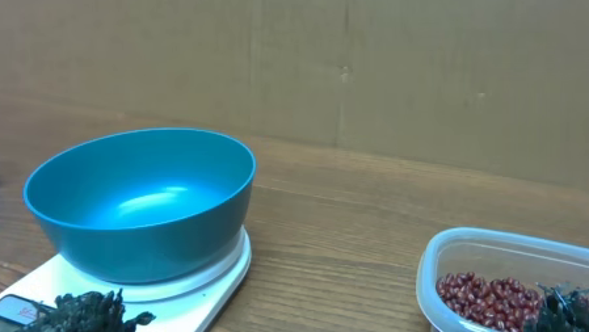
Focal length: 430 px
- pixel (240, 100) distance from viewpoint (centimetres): 68.7
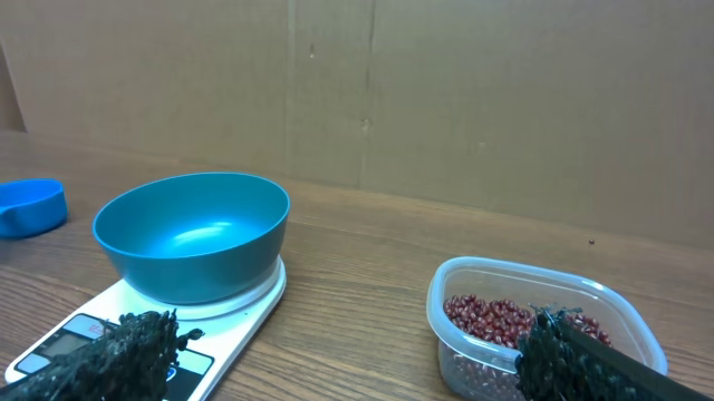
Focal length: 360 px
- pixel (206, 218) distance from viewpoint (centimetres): 41.1
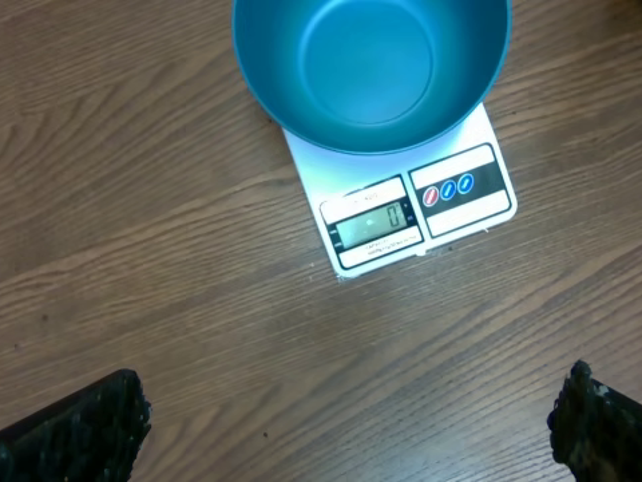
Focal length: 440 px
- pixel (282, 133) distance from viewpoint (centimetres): 36.4
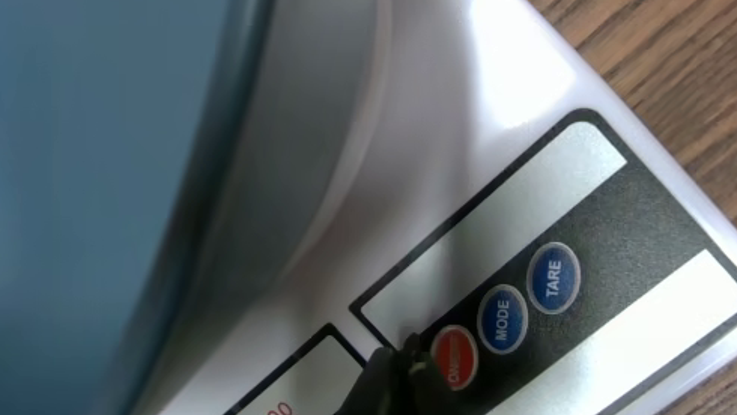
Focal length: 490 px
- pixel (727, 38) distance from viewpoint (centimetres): 10.4
